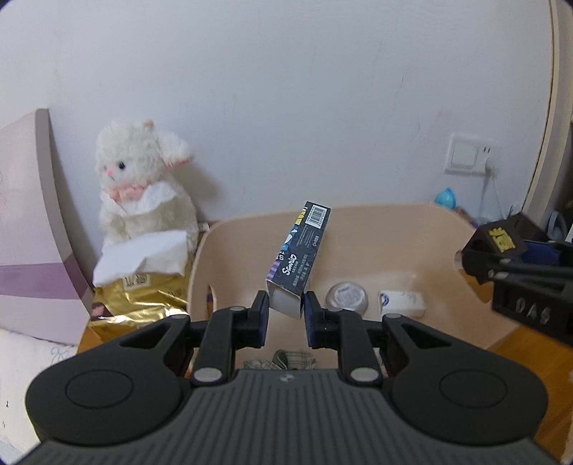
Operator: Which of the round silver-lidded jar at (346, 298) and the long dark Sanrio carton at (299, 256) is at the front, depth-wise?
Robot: The long dark Sanrio carton.
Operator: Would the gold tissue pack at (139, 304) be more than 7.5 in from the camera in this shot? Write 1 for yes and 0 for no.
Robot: 1
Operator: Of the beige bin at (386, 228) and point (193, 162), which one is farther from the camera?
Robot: Point (193, 162).
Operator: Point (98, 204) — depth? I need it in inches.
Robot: 17.2 in.
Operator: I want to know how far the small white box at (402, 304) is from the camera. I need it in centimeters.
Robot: 30.6 cm.
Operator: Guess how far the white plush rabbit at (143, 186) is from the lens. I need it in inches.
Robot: 12.9 in.
